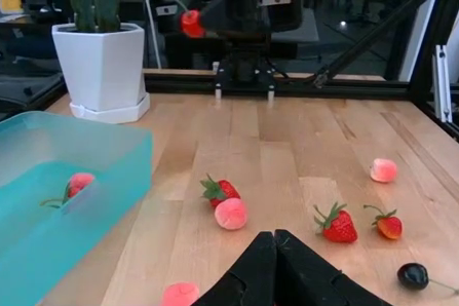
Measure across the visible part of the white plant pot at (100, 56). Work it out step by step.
Physical span ~ 11.6 cm
Opposite edges: (64, 75), (141, 69)
Apparent span = sqrt((141 - 64)**2 + (75 - 69)**2) = 77 px
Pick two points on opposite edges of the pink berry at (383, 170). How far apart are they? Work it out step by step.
Physical span ~ 3.3 cm
Opposite edges: (370, 169), (397, 172)
Apparent span = sqrt((397 - 370)**2 + (172 - 169)**2) = 27 px
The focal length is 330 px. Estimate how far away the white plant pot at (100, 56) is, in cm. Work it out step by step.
Distance from the camera = focal length * physical span / apparent span = 330 * 11.6 / 77 = 49.7 cm
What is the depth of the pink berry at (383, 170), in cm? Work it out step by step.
Distance from the camera = focal length * physical span / apparent span = 330 * 3.3 / 27 = 40.3 cm
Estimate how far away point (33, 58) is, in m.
2.828
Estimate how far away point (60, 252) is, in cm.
27.8
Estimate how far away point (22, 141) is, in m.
0.412
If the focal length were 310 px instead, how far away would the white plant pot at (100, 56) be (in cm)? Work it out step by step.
Distance from the camera = focal length * physical span / apparent span = 310 * 11.6 / 77 = 46.7 cm
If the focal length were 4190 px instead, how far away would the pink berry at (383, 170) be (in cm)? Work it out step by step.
Distance from the camera = focal length * physical span / apparent span = 4190 * 3.3 / 27 = 512.1 cm
